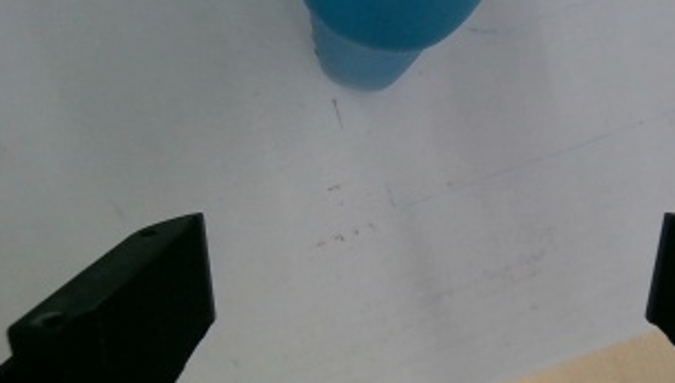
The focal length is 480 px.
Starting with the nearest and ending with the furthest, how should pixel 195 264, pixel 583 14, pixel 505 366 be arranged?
pixel 195 264
pixel 583 14
pixel 505 366

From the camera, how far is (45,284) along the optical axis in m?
0.27

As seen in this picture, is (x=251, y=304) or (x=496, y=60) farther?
(x=251, y=304)

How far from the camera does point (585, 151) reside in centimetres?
25.2

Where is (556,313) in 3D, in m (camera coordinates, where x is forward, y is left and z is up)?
(0.264, -0.126, -0.070)

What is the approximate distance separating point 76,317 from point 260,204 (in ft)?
0.65

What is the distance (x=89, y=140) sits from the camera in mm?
259

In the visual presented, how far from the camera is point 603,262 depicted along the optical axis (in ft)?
0.85

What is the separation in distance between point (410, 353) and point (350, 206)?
0.300ft

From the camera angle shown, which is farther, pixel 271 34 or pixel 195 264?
pixel 271 34

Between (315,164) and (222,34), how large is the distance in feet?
0.26

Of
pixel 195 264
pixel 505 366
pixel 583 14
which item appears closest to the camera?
pixel 195 264

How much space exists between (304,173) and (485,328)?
0.443 ft

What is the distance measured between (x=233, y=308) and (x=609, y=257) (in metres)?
0.21

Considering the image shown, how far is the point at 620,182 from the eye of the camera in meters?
0.25

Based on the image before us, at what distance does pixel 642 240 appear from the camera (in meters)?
0.26

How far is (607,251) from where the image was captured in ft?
0.85

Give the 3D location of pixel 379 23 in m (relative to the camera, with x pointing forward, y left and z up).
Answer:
(0.104, -0.009, 0.036)

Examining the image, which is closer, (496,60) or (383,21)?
(383,21)

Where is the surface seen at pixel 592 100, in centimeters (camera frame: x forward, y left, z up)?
(24.8, -13.7, 4.9)

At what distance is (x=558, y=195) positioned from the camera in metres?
0.26

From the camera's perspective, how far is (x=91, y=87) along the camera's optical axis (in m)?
0.26

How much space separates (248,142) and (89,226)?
0.311 feet
